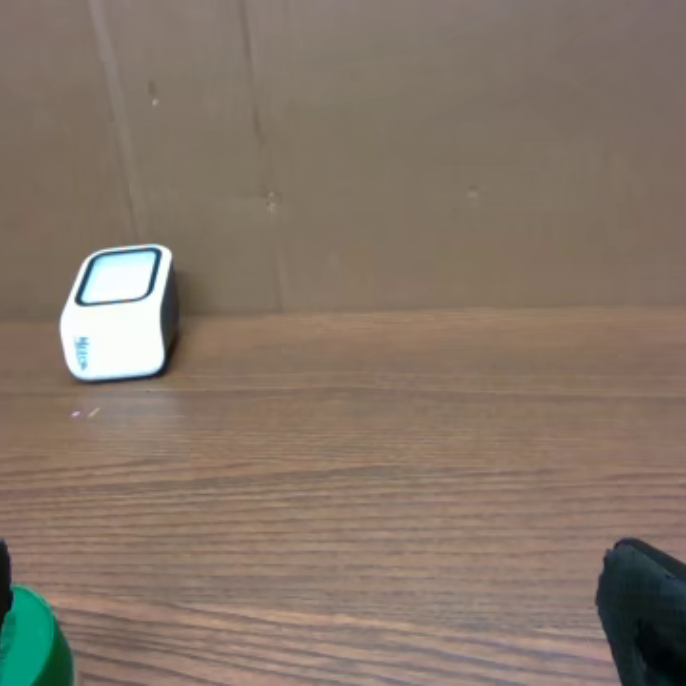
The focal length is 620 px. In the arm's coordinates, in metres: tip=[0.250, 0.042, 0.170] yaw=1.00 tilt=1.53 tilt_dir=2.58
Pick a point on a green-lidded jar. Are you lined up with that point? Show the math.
Green-lidded jar: at (27, 650)
Where the gripper would land if lowered straight down: below the picture
Error right in the picture ~ -0.105 m
Error up in the picture ~ 0.067 m
Picture right, in the arm's axes = (cos(yaw), sin(yaw)) = (cos(1.00), sin(1.00)) = (0.540, 0.841)
Picture up, in the arm's axes = (-sin(yaw), cos(yaw)) = (-0.841, 0.540)
Move = error right * picture right + error up * picture up = -0.105 * (0.540, 0.841) + 0.067 * (-0.841, 0.540) = (-0.113, -0.052) m
Target = tip + move = (0.250, 0.042) + (-0.113, -0.052) = (0.137, -0.010) m
Length of the move = sqrt((-0.113)**2 + (-0.052)**2) = 0.124 m
Lined up (within 0.02 m)? 0.124 >= 0.02, so no
